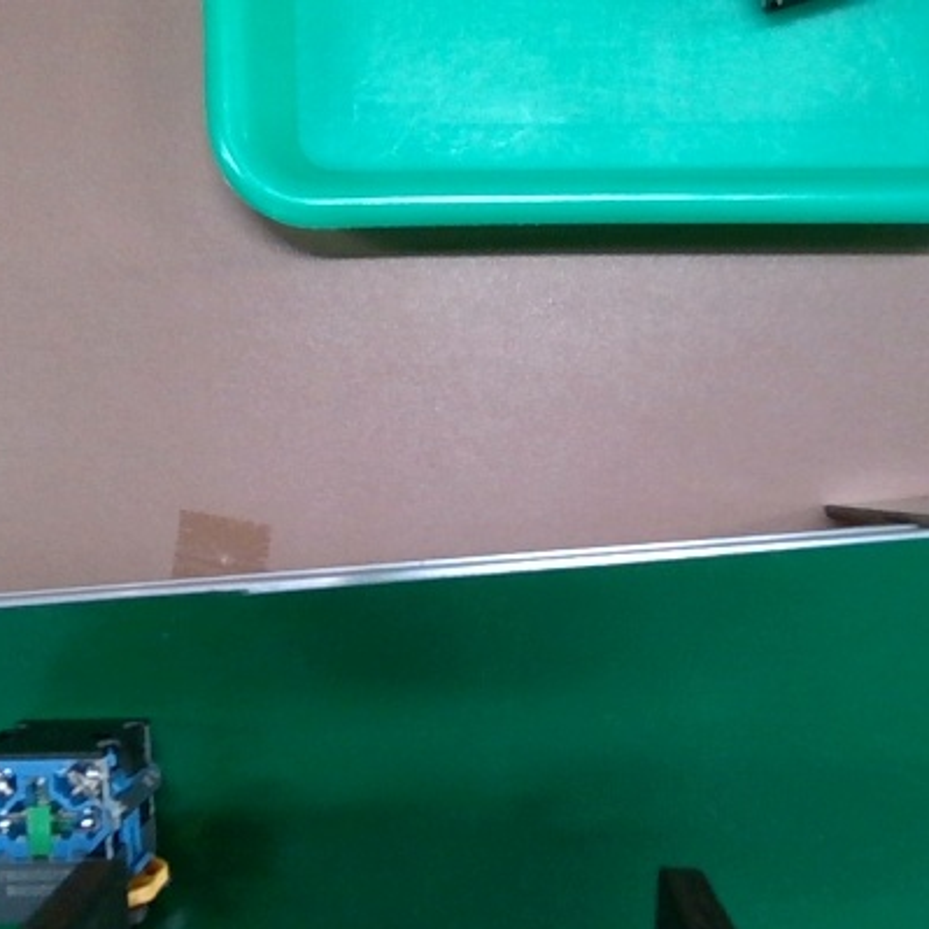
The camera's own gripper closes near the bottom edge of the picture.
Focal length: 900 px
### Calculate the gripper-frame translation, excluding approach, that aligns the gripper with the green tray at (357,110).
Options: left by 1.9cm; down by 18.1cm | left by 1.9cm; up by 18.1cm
left by 1.9cm; up by 18.1cm

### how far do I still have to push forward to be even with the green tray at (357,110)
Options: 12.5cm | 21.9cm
12.5cm

